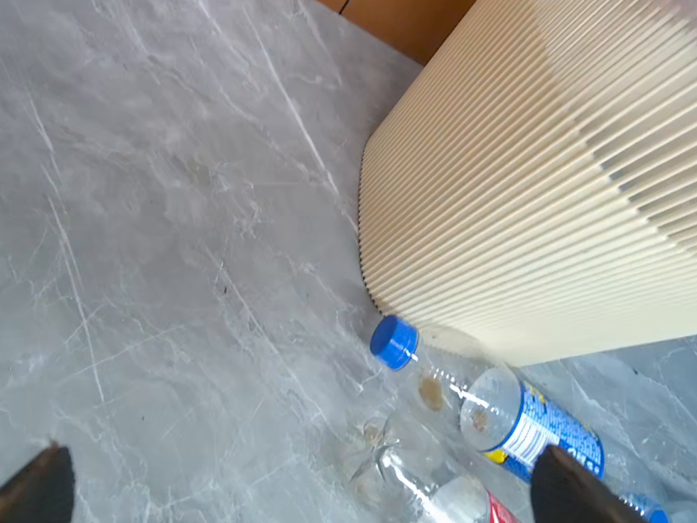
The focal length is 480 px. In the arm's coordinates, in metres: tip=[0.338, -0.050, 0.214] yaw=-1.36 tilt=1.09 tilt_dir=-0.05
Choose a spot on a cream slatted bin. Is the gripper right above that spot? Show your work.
Cream slatted bin: at (693, 137)
Where the gripper would land: (121, 508)
Offset right in the picture ≈ 0.158 m
Offset up in the picture ≈ 0.114 m
Picture right, in the arm's axes = (cos(yaw), sin(yaw)) = (cos(-1.36), sin(-1.36)) = (0.209, -0.978)
Picture up, in the arm's axes = (-sin(yaw), cos(yaw)) = (0.978, 0.209)
Move = offset right * picture right + offset up * picture up = 0.158 * (0.209, -0.978) + 0.114 * (0.978, 0.209) = (0.145, -0.131) m
New position = tip + move = (0.338, -0.050) + (0.145, -0.131) = (0.483, -0.181) m
Length of the move = sqrt(0.145^2 + (-0.131)^2) = 0.195 m
Lined up (within 0.02 m)? 0.195 >= 0.02, so no
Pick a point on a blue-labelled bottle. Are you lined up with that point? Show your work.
Blue-labelled bottle: at (470, 395)
Where the gripper would land: (121, 508)
Offset right in the picture ≈ 0.209 m
Offset up in the picture ≈ 0.062 m
Picture right, in the arm's axes = (cos(yaw), sin(yaw)) = (cos(-1.36), sin(-1.36)) = (0.209, -0.978)
Picture up, in the arm's axes = (-sin(yaw), cos(yaw)) = (0.978, 0.209)
Move = offset right * picture right + offset up * picture up = 0.209 * (0.209, -0.978) + 0.062 * (0.978, 0.209) = (0.104, -0.191) m
New position = tip + move = (0.338, -0.050) + (0.104, -0.191) = (0.442, -0.241) m
Length of the move = sqrt(0.104^2 + (-0.191)^2) = 0.217 m
Lined up (within 0.02 m)? 0.217 >= 0.02, so no
